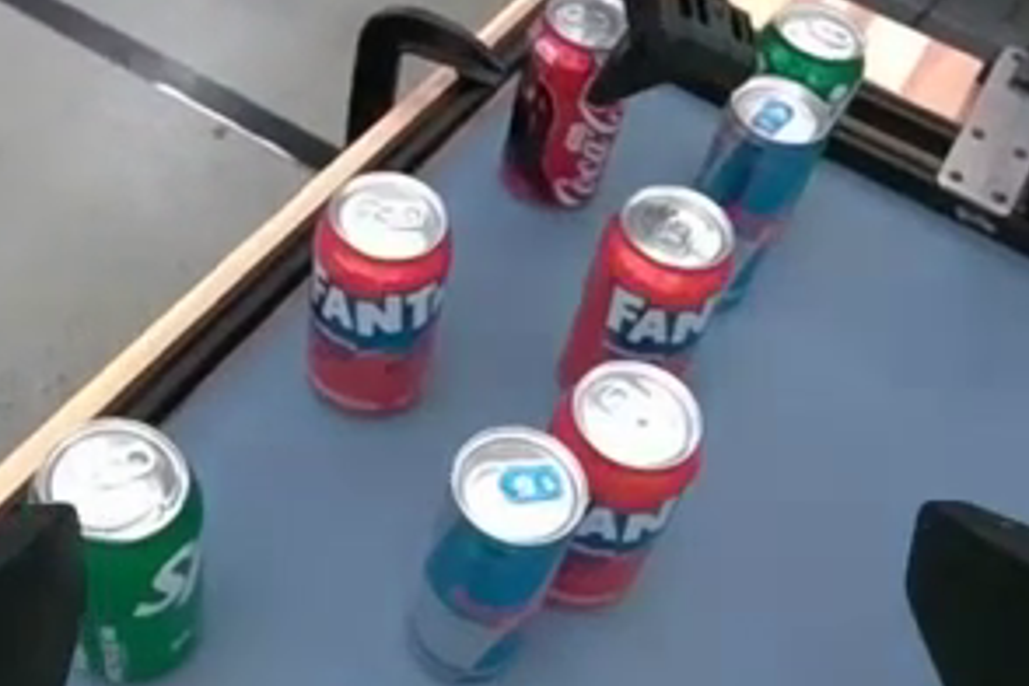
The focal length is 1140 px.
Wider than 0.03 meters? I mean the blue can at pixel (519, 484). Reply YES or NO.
YES.
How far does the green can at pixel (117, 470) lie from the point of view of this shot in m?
0.434
